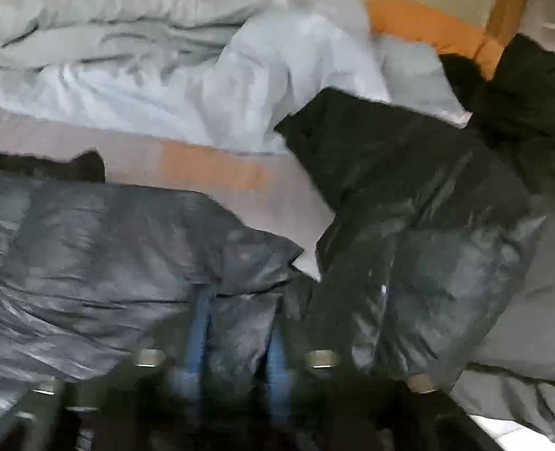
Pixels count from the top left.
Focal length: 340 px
1. Report the point-to-point distance between the surface at (7,69) and the surface at (298,242).
528 millimeters.
2. Report the point-to-point distance between the surface at (301,79) and the surface at (50,48).
414 millimeters.
3. Report the point-to-point distance between the surface at (326,184) and the surface at (522,157).
294 millimeters.
4. What's the distance to the surface at (298,242) from the camera position?
317 millimeters.
